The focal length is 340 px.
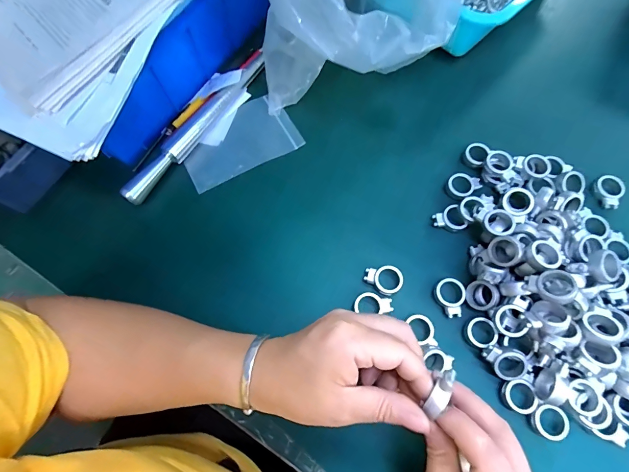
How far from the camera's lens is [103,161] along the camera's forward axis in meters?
0.36

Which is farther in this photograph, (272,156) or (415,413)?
(272,156)

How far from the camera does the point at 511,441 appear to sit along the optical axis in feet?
0.67

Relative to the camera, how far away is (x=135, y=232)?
1.253 ft

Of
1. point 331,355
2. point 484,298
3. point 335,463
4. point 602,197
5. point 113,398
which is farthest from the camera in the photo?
point 602,197

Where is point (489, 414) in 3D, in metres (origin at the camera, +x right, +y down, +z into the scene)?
(0.112, 0.114, 0.215)

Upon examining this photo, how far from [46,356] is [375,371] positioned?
222 millimetres

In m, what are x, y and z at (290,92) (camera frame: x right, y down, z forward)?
(-0.027, -0.159, 0.373)

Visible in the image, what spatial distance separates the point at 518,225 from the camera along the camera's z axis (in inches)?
11.96

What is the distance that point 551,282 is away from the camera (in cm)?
27.1

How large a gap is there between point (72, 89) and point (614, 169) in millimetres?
537

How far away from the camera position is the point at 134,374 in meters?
0.24

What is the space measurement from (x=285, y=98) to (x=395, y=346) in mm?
288

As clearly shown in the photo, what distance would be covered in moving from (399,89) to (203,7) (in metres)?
0.21

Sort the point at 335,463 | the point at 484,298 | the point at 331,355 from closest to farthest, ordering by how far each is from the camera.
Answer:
1. the point at 331,355
2. the point at 335,463
3. the point at 484,298

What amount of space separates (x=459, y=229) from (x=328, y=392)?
204 mm

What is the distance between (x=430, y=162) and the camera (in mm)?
358

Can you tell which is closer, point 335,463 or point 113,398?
point 113,398

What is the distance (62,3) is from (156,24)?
0.304 feet

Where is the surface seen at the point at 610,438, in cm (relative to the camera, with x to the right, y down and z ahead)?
(23.1, 15.8, 26.2)

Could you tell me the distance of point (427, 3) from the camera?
312mm

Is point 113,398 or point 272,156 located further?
point 272,156

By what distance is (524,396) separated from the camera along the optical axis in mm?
278
